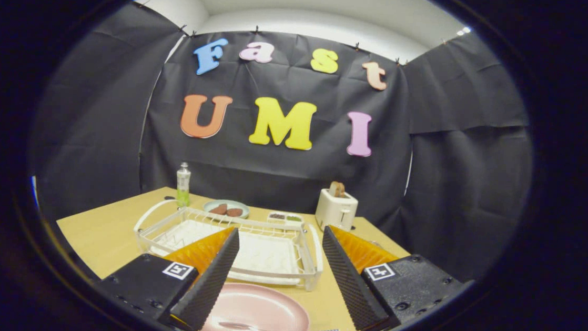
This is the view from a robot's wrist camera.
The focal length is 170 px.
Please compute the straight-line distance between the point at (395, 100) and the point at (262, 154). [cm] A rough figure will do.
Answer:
around 103 centimetres
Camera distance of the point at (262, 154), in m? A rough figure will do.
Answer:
around 0.90 metres
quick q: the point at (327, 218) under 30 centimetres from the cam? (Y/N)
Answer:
N
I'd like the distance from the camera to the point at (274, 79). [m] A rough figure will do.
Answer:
around 0.90 metres
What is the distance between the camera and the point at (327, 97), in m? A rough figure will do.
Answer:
around 0.95 metres
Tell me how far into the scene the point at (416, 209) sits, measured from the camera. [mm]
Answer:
around 804 millimetres
